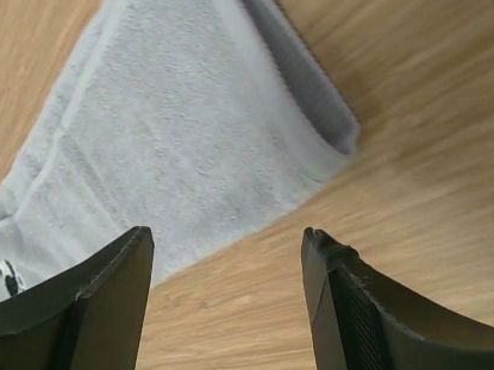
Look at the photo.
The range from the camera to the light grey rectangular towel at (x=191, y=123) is 218 mm.
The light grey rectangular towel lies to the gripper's left.
